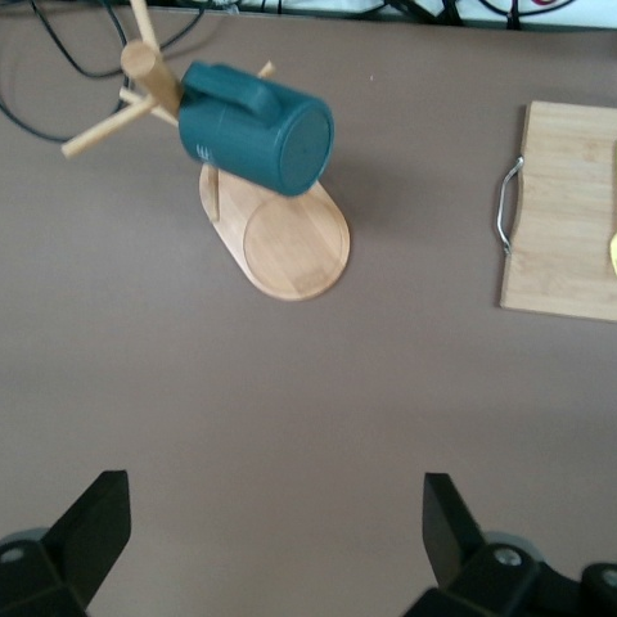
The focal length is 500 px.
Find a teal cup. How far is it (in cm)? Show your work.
Location: (259, 129)
Edges: (181, 104), (328, 156)
Size in pixels = sqrt((328 - 181)**2 + (156 - 104)**2) = 156 px
Actual size ~ 11.9 cm
Distance = focal length * actual size / size in pixels = 500 * 11.9 / 156 = 38.1 cm
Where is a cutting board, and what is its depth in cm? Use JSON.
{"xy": [558, 273], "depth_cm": 57.2}
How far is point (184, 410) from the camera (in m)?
0.634
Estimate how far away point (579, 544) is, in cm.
59.8
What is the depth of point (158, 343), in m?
0.633
